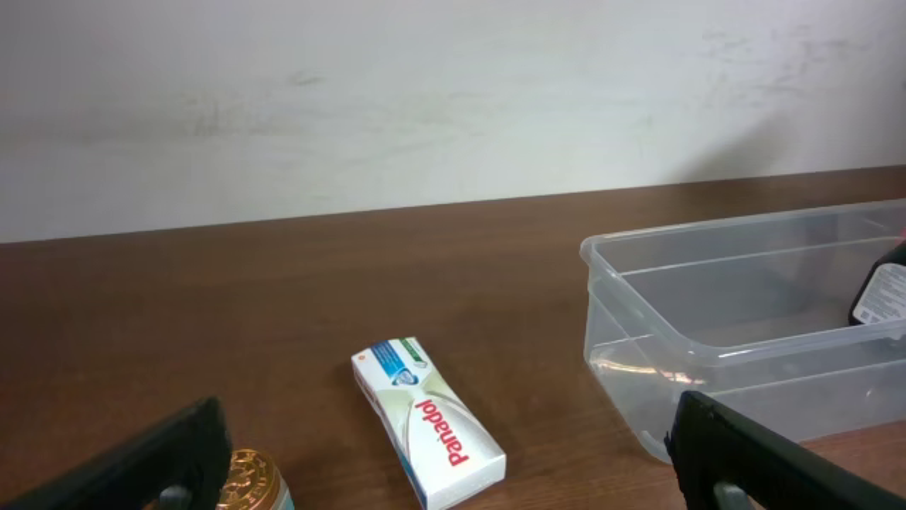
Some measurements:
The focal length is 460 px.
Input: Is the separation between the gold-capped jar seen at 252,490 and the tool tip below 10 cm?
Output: no
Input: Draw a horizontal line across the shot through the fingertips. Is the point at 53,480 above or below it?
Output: below
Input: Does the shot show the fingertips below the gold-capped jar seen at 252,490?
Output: no
